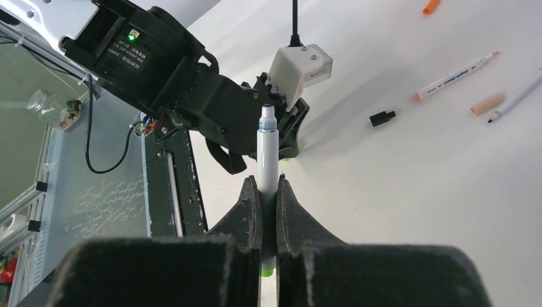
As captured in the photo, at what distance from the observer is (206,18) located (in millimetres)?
739

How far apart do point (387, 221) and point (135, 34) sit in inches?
12.92

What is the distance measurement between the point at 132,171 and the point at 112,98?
0.33 meters

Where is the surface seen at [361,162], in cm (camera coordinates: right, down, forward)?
(12.2, 1.3, 38.1)

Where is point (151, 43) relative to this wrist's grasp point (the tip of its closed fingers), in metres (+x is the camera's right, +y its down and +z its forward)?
(-0.096, -0.105, 0.069)

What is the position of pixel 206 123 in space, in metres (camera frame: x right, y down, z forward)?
(-0.055, -0.025, 0.228)

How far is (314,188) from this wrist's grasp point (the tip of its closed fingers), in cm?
26.0

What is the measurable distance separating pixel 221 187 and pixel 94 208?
0.36 meters

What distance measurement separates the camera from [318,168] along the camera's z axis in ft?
1.34

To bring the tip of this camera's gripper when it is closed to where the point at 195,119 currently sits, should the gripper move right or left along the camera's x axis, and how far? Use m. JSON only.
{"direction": "left", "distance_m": 0.068}

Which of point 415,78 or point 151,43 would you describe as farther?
point 415,78

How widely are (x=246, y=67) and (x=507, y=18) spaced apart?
0.43 metres

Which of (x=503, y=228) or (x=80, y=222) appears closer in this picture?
(x=503, y=228)

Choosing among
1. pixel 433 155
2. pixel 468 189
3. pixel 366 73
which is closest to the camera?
pixel 468 189

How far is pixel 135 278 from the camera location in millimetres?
31

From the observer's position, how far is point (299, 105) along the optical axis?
331mm

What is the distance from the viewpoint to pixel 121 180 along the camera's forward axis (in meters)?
0.62

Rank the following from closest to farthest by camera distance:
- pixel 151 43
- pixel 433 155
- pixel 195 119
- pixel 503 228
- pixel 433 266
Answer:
pixel 433 266
pixel 151 43
pixel 195 119
pixel 503 228
pixel 433 155

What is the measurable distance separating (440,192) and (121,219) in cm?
57.8

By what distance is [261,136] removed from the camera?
0.364ft

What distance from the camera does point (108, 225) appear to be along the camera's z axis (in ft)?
1.91

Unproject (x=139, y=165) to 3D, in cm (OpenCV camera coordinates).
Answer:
(-30.0, 2.8, 61.3)

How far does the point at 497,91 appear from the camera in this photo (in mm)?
335

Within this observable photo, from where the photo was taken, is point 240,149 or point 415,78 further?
point 415,78

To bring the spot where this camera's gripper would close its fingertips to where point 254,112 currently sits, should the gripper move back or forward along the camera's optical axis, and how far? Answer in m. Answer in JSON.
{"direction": "forward", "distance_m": 0.077}

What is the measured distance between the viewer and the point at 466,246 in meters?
0.29

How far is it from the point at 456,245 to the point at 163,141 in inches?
21.82
